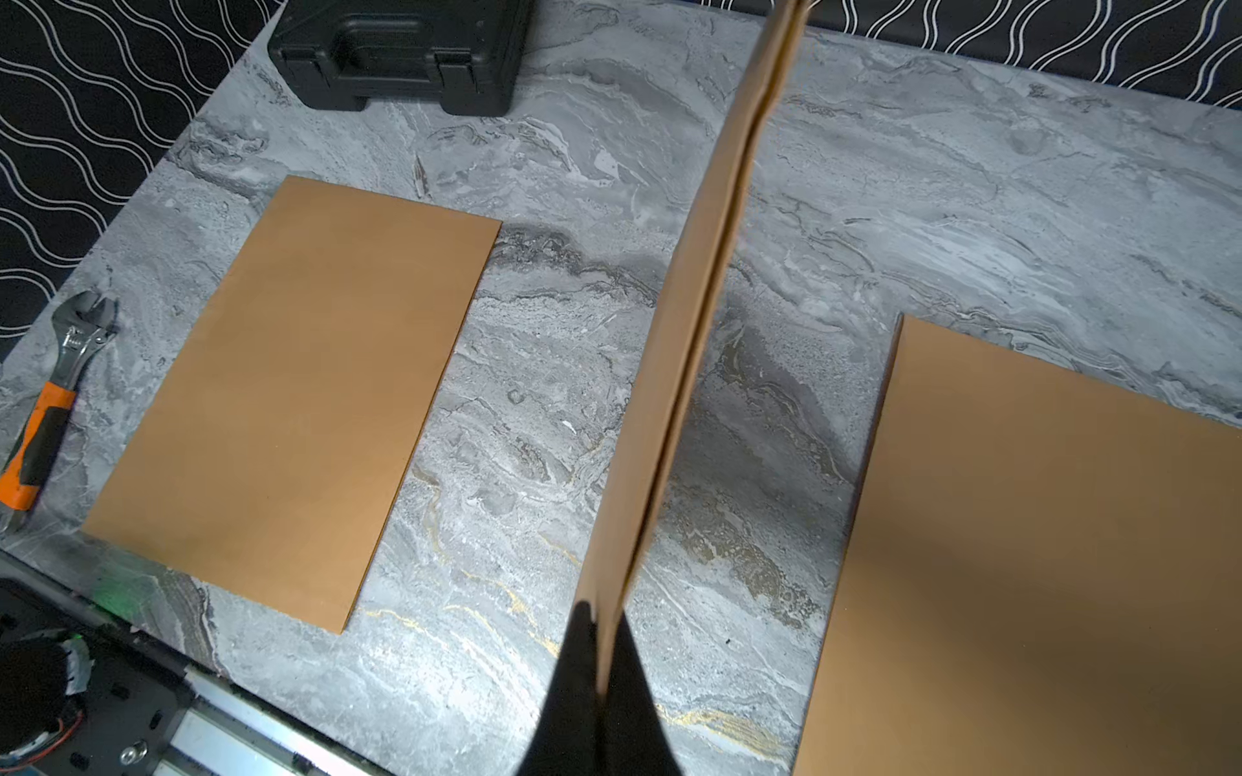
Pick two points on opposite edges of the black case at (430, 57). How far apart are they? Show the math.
Actual size: about 24.2 cm
Endpoints: (270, 57), (519, 57)
Size in the image = 519 - 270 = 249 px
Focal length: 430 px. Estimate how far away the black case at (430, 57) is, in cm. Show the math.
Depth = focal length * actual size / size in the image = 430 * 24.2 / 249 = 41.8 cm
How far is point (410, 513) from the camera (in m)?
0.34
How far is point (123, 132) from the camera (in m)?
0.49
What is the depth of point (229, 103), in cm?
49.2
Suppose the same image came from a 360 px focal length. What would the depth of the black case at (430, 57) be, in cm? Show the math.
Depth = focal length * actual size / size in the image = 360 * 24.2 / 249 = 35.0 cm
